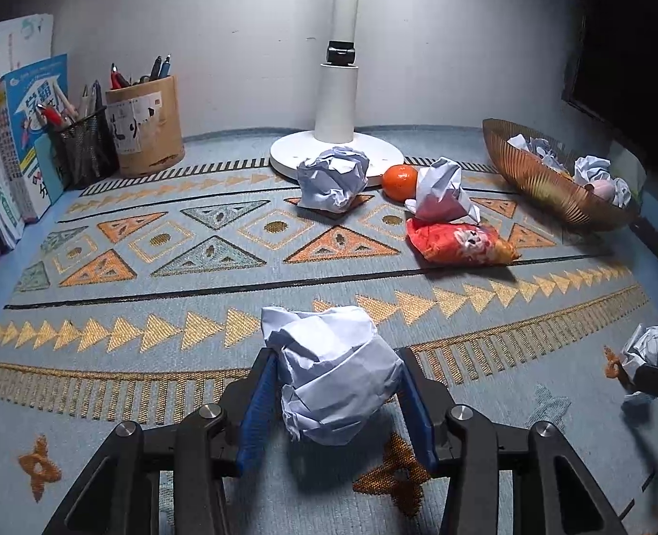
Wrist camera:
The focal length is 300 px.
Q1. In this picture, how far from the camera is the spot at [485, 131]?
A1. Approximately 32.7 cm.

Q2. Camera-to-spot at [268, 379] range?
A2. Approximately 10.0 cm.

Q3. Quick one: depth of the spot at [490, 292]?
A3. Approximately 19.6 cm.

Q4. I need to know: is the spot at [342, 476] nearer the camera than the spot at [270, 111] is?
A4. Yep.

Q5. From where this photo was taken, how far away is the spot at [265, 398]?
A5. Approximately 9.1 cm.

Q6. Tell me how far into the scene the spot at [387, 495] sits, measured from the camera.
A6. Approximately 9.9 cm.

